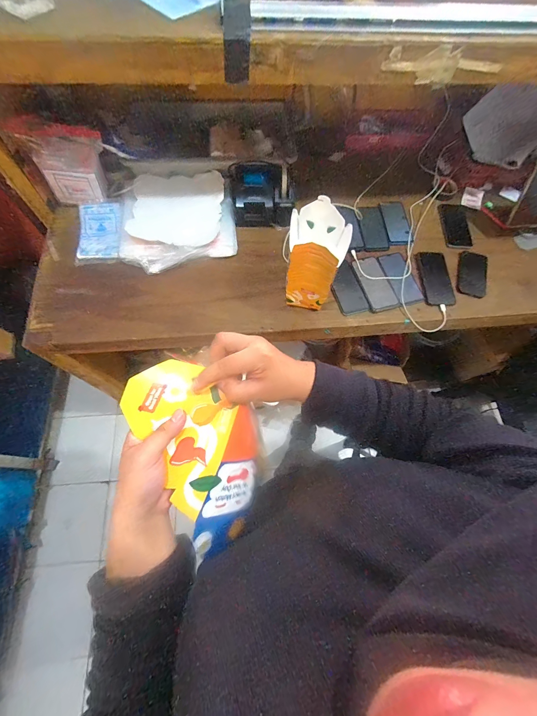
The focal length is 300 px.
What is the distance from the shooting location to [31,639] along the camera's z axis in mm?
1080

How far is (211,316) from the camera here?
0.744 meters

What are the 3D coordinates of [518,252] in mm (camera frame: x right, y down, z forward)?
(745, -315, 882)

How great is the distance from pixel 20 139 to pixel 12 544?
4.472ft

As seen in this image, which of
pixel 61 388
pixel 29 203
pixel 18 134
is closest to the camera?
pixel 18 134

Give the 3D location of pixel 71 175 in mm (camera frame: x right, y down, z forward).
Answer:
(-485, -450, 729)

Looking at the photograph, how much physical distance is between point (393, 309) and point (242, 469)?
60.3 centimetres

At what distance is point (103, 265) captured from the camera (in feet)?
2.474

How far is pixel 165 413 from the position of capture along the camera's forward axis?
320mm

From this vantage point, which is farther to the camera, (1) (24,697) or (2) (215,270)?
(1) (24,697)

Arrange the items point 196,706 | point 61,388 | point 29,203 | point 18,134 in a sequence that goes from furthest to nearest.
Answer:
point 61,388 → point 29,203 → point 18,134 → point 196,706

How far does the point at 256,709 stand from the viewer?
10.32 inches

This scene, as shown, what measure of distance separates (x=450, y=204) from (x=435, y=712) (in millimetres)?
1147

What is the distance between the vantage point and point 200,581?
313 millimetres

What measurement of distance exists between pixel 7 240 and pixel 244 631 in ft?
5.234

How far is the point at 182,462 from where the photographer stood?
309mm

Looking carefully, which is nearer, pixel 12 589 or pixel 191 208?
pixel 191 208

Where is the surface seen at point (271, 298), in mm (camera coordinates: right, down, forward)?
(7, -151, 756)

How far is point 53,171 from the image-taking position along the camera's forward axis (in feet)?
2.331

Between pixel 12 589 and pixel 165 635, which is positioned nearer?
pixel 165 635

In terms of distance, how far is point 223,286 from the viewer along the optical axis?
76.1 centimetres

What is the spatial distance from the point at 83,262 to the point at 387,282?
30.86 inches

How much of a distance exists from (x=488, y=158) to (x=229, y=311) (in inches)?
33.64
